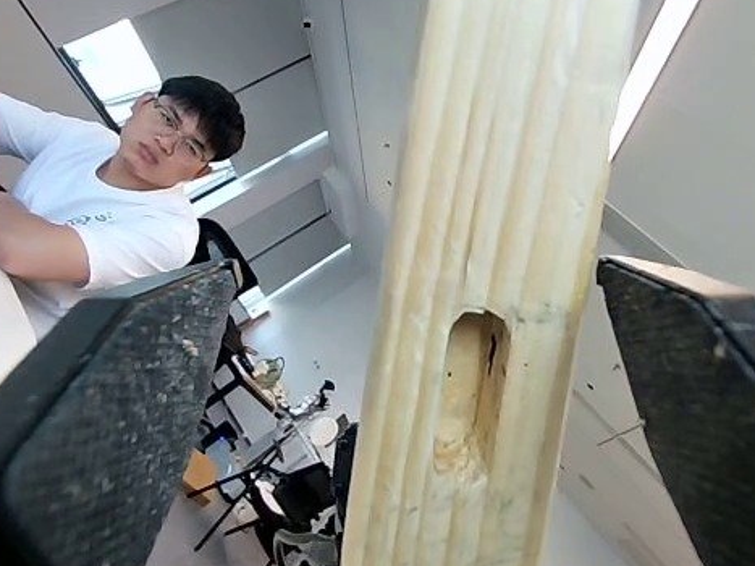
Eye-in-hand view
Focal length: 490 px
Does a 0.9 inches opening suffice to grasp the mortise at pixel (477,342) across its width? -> yep
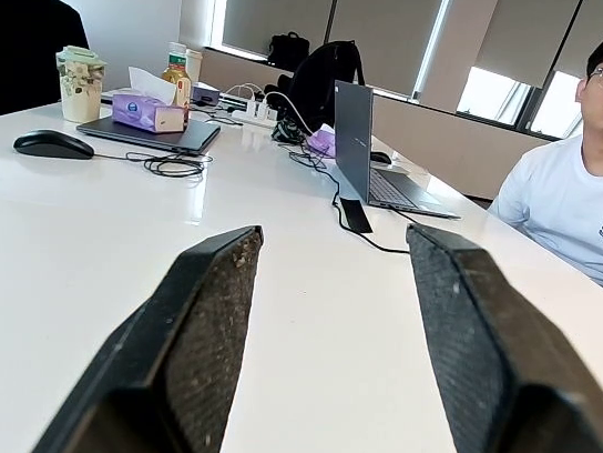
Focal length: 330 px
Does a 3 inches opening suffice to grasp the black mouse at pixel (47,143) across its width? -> yep
